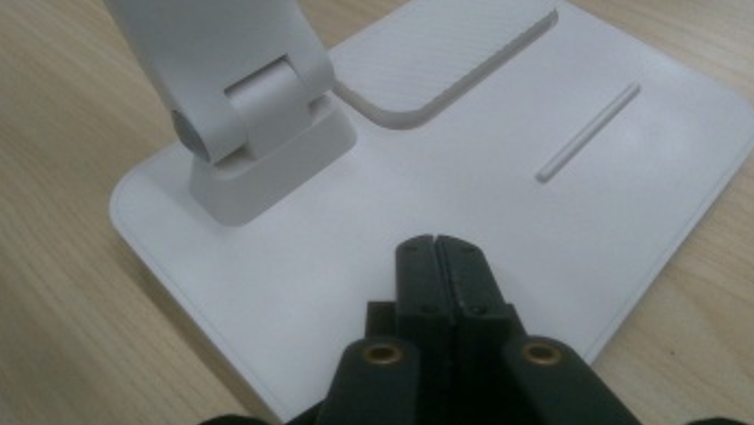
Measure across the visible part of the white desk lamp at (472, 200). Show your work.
Physical span ≈ 16.8 cm
Edges: (113, 200), (713, 200)
Apparent span = 713 - 113 = 600 px
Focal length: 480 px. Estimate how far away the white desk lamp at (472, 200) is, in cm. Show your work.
Depth = focal length * physical span / apparent span = 480 * 16.8 / 600 = 13.4 cm
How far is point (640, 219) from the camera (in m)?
0.130
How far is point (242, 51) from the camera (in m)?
0.109
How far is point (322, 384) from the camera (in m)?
0.105
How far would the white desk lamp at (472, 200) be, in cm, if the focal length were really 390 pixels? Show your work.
Depth = focal length * physical span / apparent span = 390 * 16.8 / 600 = 10.9 cm
